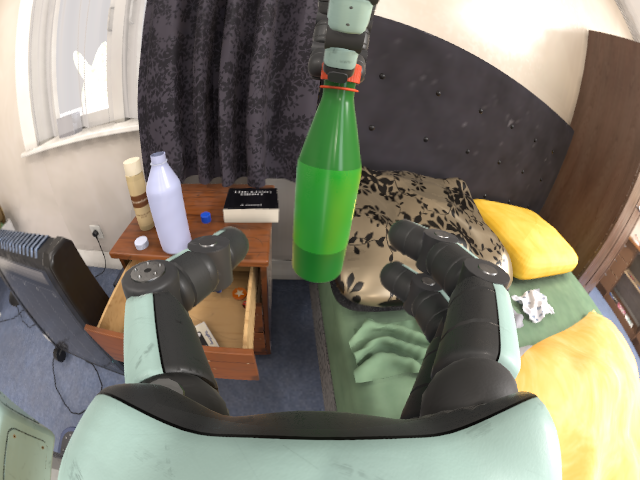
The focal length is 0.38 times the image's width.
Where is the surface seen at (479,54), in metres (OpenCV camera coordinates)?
(0.640, -0.745, 0.610)

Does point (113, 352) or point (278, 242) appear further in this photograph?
point (278, 242)

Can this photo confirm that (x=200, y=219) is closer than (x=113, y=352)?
No

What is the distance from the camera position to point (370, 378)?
392 mm

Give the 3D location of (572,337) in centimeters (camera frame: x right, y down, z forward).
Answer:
(78.7, 30.4, 40.5)

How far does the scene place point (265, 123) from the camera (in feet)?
2.231

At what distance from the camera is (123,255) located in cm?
46.8

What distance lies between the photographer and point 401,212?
1.996ft

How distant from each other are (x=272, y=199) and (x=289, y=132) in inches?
9.40

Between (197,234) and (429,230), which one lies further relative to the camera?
(197,234)

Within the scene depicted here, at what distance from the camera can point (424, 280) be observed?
0.134 m

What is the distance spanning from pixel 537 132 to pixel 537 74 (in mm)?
317

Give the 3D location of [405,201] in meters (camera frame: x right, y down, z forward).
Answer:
(0.236, -0.106, 0.631)

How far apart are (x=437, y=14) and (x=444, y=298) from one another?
1.004m

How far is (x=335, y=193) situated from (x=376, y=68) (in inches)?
25.45

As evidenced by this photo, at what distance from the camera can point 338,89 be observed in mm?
161

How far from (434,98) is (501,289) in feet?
2.754

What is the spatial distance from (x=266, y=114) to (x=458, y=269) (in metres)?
0.744

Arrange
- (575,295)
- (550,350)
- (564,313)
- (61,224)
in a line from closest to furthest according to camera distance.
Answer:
(550,350) < (564,313) < (575,295) < (61,224)

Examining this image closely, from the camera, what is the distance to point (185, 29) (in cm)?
44.7

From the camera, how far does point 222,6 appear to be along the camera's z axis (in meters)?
0.435

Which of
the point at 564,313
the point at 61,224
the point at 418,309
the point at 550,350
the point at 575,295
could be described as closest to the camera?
the point at 418,309

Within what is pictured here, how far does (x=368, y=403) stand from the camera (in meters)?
0.360
